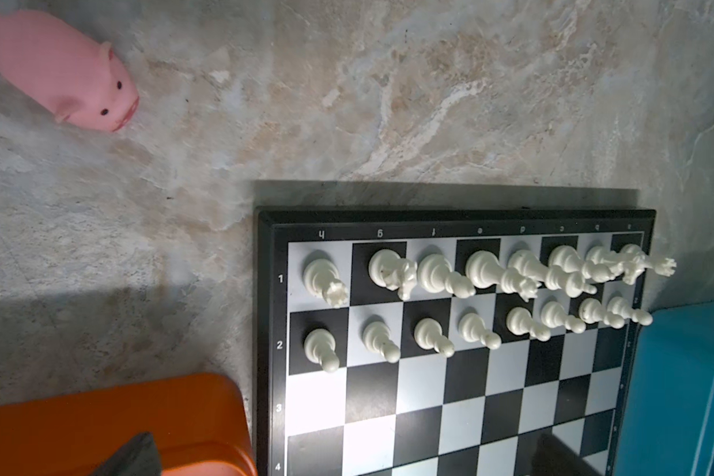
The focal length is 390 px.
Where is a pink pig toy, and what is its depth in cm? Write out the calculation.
Pixel: (69, 71)
Edge pixels: (39, 103), (74, 29)
Size in the image = √((74 − 39)² + (103 − 29)²) = 82 px
Real size ≈ 2.8 cm
Distance from the camera = focal length × real size / size in the image = 390 × 2.8 / 82 = 13.3 cm
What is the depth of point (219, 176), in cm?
18.7
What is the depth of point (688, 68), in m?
0.290
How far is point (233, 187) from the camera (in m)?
0.190
